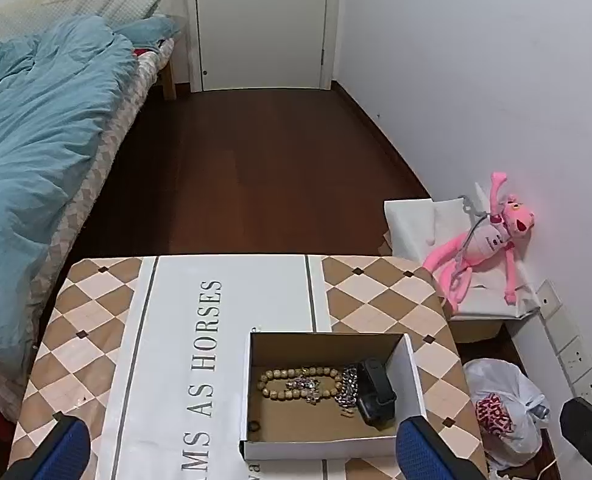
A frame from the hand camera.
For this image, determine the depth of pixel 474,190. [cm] Approximately 113.4 cm.
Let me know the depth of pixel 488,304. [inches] Approximately 34.7 in.
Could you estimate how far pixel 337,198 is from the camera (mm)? Approximately 1507 mm.
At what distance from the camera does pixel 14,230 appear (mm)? Approximately 432 mm.
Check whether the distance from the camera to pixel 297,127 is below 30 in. No.
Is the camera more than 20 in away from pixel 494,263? Yes.
